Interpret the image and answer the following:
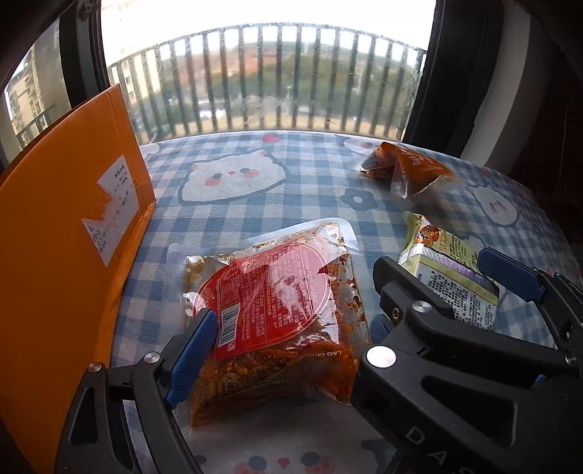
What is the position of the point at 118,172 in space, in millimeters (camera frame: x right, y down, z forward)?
(-116, -54, 106)

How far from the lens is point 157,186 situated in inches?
7.54

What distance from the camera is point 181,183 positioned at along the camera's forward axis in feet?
0.634

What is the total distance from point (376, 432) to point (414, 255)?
0.343 ft

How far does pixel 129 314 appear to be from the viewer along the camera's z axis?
4.55 inches

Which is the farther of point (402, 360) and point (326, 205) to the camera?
point (326, 205)

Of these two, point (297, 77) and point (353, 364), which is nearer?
point (353, 364)

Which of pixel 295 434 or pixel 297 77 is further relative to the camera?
pixel 297 77

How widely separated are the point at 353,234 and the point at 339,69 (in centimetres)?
41.2

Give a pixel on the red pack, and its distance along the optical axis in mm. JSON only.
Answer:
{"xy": [277, 310], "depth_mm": 96}

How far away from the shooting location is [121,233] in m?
0.122

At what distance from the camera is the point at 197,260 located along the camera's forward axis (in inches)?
5.42

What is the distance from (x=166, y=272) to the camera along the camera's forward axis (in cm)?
13.6

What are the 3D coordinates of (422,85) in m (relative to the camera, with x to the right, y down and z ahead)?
(0.272, -0.357, 0.316)

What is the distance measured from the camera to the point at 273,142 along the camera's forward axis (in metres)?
0.239

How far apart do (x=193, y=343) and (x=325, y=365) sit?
5.5 cm

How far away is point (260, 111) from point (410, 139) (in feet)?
1.158

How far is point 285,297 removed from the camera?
9.9 centimetres

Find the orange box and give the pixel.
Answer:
(62, 255)
